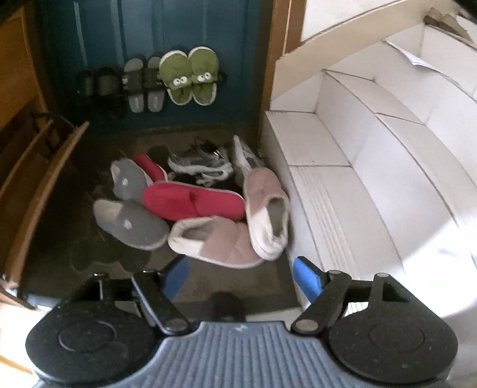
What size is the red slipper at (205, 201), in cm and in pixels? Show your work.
Real size ~ 26.7 cm
Endpoints: (143, 201), (244, 201)
Size in the image = 244 - 143 = 101 px
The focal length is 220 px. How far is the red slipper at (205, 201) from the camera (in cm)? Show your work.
Distance from the camera = focal length * real size / size in the image = 220 * 26.7 / 101 = 58.2 cm
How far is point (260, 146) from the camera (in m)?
0.839
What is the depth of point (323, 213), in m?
0.463
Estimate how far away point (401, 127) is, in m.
0.409
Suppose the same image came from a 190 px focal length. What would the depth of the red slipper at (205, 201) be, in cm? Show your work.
Distance from the camera = focal length * real size / size in the image = 190 * 26.7 / 101 = 50.2 cm
